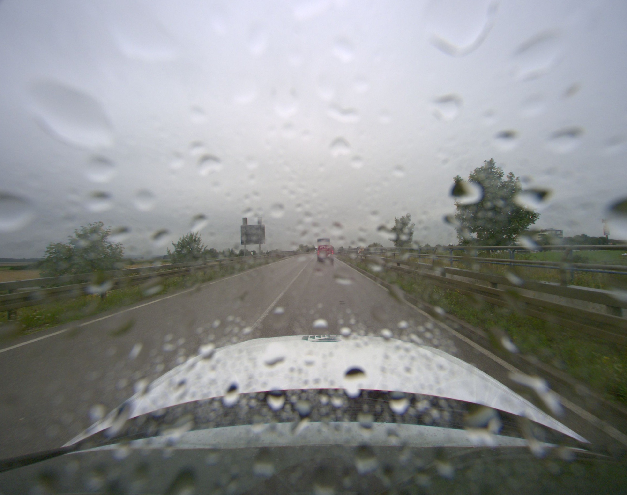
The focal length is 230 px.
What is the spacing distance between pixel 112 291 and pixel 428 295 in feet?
31.4

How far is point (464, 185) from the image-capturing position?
14.6m

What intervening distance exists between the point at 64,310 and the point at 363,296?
7.80m

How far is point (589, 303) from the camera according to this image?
3.33 m

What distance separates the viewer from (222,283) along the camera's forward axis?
10.3 metres

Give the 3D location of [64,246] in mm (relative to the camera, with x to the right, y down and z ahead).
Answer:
(-12178, 18, 11274)

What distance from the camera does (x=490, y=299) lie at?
4554mm

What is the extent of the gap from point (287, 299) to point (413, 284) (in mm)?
4465

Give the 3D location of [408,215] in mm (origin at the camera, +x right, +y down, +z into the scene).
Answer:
(13051, -4369, 33635)

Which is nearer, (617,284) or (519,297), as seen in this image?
(519,297)

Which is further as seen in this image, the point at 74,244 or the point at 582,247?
the point at 74,244

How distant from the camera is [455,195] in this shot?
15388mm

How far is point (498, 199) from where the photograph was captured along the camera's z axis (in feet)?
44.9

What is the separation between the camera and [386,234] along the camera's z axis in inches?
1366

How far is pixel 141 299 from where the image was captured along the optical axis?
7.37 metres

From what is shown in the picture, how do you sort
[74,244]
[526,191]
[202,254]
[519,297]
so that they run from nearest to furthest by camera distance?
1. [519,297]
2. [74,244]
3. [526,191]
4. [202,254]

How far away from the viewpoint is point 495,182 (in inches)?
546

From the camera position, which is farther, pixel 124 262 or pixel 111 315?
pixel 124 262

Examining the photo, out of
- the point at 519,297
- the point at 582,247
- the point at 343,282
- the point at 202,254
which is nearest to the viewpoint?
the point at 519,297

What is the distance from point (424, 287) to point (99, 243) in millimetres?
14871

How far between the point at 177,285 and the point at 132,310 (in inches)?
150

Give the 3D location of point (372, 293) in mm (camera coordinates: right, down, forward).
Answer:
(1767, 1528, 7613)

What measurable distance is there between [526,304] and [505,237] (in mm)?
12939
